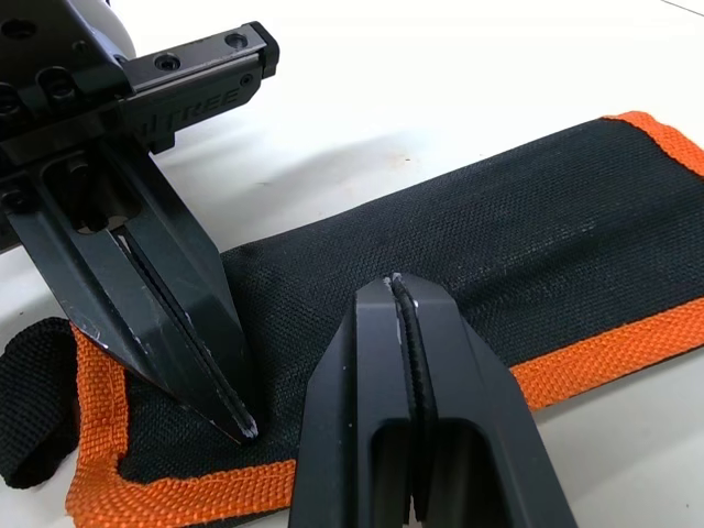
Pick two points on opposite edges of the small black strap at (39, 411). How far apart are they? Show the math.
Physical size ≈ 4.0 cm
Endpoints: (39, 321), (39, 483)
Size in the image = 483 − 321 = 162 px
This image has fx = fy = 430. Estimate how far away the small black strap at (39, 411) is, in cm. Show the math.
Distance from the camera = focal length × physical size / size in the image = 430 × 4.0 / 162 = 10.6 cm
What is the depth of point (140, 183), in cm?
10.2
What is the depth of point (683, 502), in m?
0.086
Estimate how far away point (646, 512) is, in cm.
8.6
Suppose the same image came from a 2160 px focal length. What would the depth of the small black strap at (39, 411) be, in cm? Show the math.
Distance from the camera = focal length × physical size / size in the image = 2160 × 4.0 / 162 = 53.3 cm
